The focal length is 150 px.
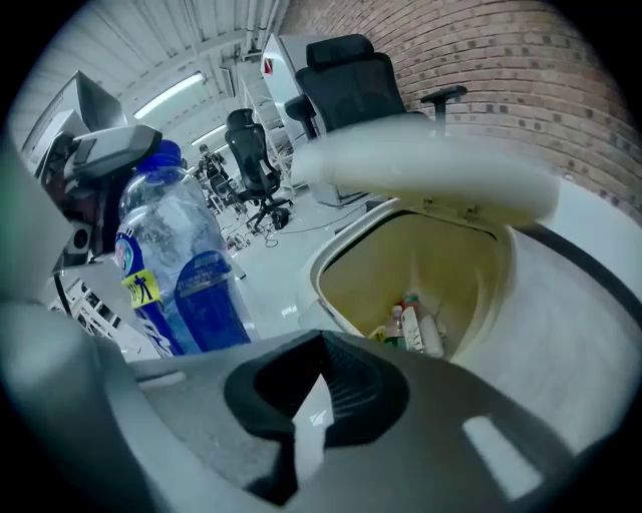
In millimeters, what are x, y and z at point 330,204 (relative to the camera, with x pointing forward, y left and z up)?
(1411, -83, 494)

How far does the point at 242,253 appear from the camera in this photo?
1.289 metres

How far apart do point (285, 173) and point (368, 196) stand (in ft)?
5.349

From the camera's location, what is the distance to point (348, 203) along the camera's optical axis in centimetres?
132.8

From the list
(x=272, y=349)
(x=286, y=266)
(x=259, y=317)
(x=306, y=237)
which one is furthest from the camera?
(x=306, y=237)

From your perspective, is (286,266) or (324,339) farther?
(286,266)

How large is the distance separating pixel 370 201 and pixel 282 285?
0.812m

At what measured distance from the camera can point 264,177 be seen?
4.363 feet

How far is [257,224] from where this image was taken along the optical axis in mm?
1531

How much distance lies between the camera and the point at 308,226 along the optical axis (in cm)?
124.2

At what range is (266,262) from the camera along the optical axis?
1.043 m

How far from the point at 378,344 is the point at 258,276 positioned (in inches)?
38.56

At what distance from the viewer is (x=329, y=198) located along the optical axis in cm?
135.4

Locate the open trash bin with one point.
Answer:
(442,262)

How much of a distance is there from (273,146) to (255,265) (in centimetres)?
195.9

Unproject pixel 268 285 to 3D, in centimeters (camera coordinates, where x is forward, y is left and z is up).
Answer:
(84.7, 31.2, -16.9)

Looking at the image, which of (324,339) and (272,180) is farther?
(272,180)

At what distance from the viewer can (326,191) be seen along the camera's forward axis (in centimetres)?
133.4
